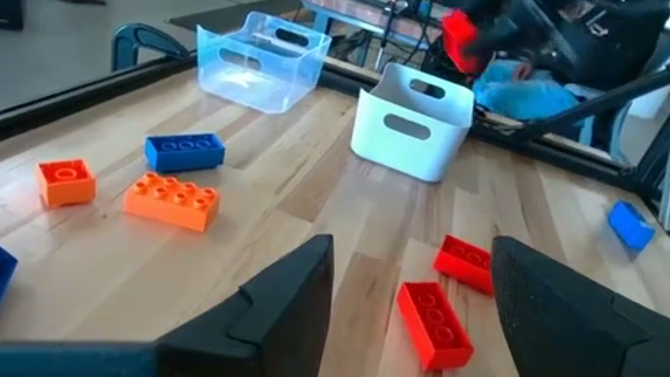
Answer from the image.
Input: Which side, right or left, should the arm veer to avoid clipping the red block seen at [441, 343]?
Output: left
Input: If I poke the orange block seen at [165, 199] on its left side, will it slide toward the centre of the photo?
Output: yes
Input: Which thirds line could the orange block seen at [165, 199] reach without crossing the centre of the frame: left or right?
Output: left
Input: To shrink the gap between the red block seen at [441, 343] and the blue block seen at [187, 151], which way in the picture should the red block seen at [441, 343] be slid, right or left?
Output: left
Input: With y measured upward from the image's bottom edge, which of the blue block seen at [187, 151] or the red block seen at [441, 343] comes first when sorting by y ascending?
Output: the red block
